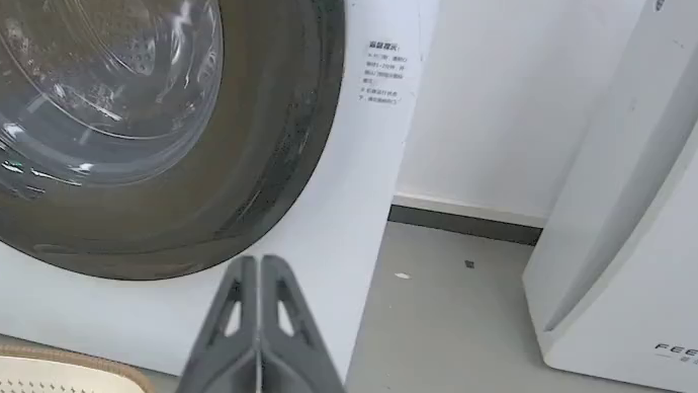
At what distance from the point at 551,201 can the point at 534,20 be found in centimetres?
33.6

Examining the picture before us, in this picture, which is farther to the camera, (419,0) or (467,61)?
(467,61)

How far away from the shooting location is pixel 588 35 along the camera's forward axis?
87.0 cm

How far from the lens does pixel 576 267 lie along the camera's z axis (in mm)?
755

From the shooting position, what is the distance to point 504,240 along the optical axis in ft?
3.539

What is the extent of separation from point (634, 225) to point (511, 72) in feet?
1.104

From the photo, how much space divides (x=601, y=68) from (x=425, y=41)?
0.612m

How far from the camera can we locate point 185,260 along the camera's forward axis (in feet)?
1.524

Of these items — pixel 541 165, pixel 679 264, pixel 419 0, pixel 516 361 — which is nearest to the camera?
pixel 419 0

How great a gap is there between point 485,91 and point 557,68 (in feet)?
0.365

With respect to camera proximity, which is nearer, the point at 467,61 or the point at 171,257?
the point at 171,257

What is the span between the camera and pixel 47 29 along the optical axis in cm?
44.5

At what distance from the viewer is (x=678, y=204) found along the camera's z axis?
61.4 cm

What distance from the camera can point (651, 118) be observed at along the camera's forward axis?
2.080 feet

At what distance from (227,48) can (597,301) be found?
0.586m

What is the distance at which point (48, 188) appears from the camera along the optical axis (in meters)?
0.474

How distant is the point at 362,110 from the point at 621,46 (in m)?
0.627

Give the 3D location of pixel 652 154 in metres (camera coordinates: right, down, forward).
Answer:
(0.338, -0.045, 0.638)

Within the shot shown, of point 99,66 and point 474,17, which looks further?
point 474,17

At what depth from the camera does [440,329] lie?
2.757 feet

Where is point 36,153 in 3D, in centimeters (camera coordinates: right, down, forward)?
(-33.1, -4.9, 48.6)

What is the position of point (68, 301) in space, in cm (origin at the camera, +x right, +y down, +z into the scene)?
(-35.4, 13.1, 57.1)

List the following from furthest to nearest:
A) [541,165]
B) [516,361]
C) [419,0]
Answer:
[541,165] → [516,361] → [419,0]
